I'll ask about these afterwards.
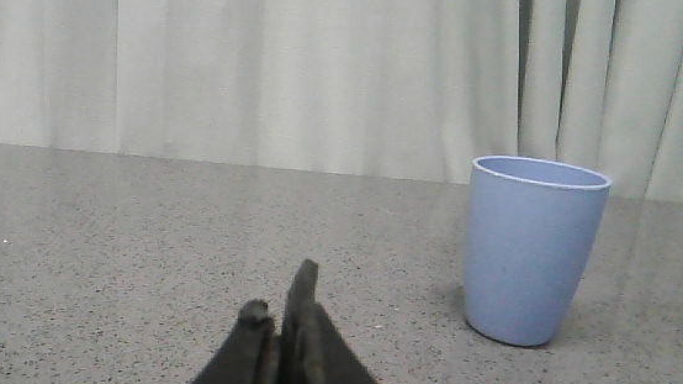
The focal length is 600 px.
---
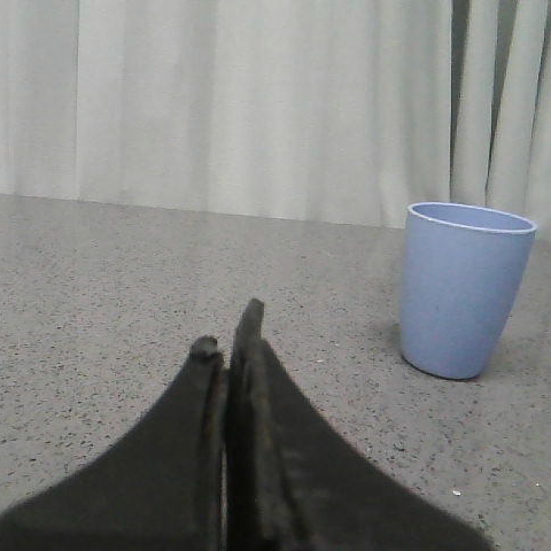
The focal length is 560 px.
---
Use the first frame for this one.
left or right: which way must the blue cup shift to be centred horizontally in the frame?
left
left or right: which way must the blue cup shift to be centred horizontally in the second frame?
left
